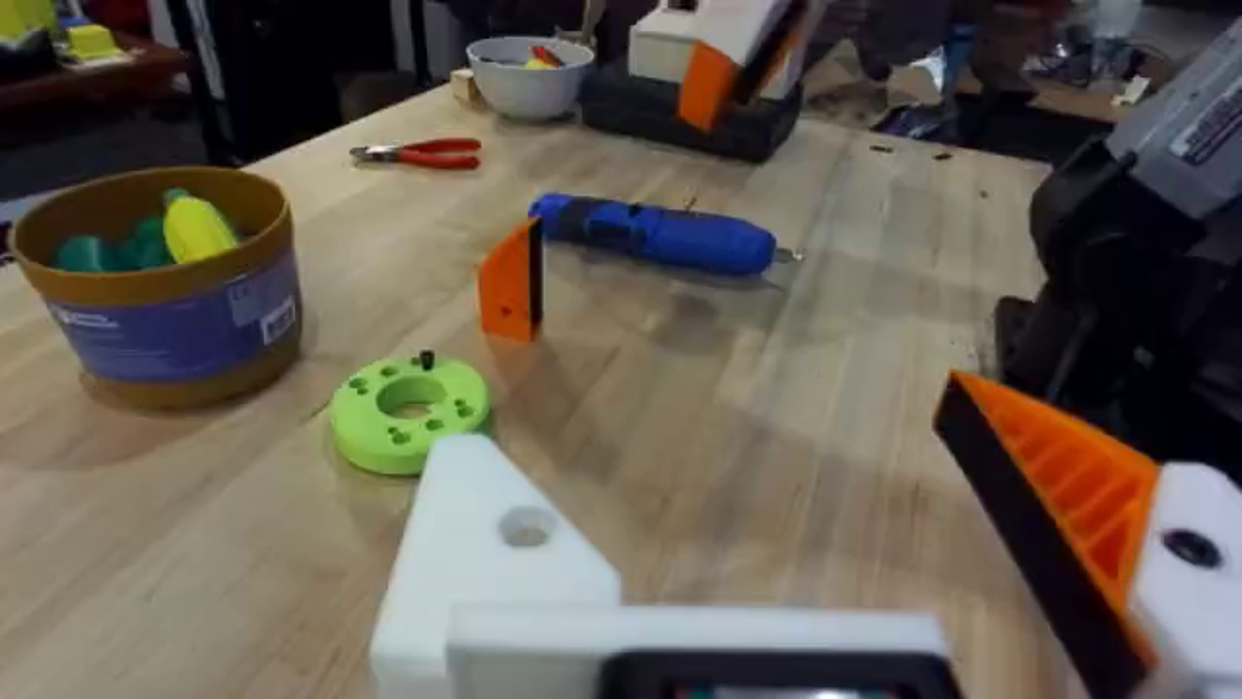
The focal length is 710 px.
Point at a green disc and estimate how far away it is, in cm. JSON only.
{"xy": [408, 412], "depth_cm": 41.6}
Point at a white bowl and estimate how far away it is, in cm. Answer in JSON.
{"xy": [528, 74], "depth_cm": 79.4}
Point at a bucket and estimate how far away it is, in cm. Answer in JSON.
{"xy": [165, 292], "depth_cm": 35.8}
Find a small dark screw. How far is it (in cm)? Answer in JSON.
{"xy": [425, 362], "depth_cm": 42.1}
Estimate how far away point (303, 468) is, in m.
0.381
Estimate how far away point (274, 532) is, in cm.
34.7
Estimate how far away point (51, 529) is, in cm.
34.0
